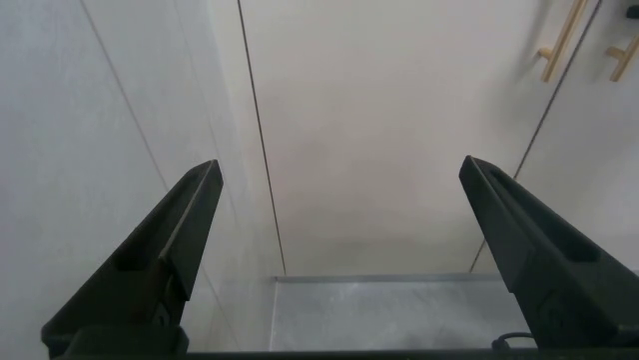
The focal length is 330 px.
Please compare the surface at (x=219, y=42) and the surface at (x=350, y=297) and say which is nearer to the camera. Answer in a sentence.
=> The surface at (x=219, y=42) is the nearer one.
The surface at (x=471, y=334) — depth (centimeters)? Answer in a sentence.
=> Its depth is about 73.8 cm.
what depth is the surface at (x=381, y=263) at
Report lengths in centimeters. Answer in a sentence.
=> I'd estimate 73.3 cm.
